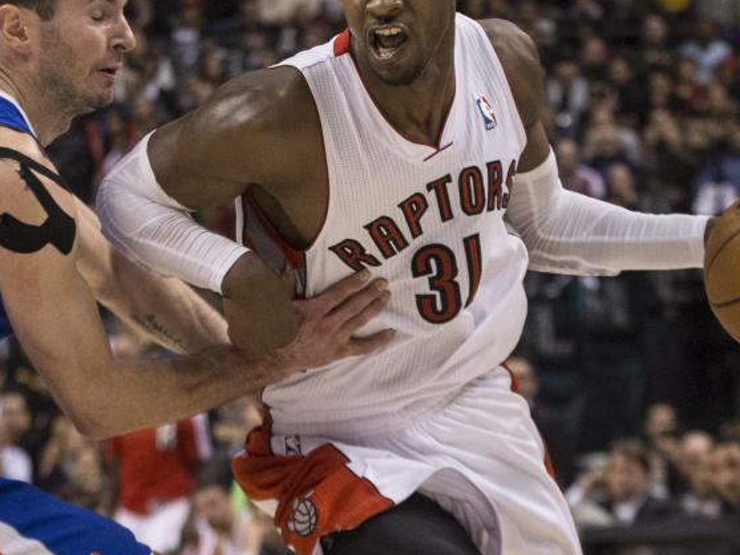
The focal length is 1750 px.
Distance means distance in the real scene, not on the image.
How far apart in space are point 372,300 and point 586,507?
4010 mm

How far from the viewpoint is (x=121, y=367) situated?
329 centimetres

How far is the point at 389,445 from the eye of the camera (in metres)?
3.76

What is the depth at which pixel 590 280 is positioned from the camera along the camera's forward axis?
361 inches

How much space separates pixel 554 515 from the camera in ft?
12.5

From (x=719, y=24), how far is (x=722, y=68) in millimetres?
968

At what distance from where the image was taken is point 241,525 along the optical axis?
771cm

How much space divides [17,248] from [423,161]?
0.98 m

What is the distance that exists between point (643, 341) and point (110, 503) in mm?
2861

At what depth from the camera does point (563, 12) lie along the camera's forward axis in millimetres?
12274

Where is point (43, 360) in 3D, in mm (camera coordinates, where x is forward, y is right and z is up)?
(3155, -592, -151)

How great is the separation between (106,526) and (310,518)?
0.62 metres

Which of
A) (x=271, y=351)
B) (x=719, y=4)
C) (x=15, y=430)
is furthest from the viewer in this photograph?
(x=719, y=4)

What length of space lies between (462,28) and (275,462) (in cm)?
104

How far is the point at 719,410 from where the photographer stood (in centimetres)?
921

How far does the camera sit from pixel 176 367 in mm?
3462

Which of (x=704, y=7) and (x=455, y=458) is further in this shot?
(x=704, y=7)

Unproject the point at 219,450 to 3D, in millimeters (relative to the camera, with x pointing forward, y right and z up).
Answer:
(8426, -722, -834)

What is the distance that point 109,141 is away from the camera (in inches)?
444

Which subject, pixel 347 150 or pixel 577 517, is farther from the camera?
pixel 577 517

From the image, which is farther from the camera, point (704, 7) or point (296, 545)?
point (704, 7)

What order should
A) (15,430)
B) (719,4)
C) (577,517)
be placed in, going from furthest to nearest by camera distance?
(719,4) → (15,430) → (577,517)

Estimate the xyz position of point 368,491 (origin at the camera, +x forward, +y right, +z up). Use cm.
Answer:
(359, 0, -44)
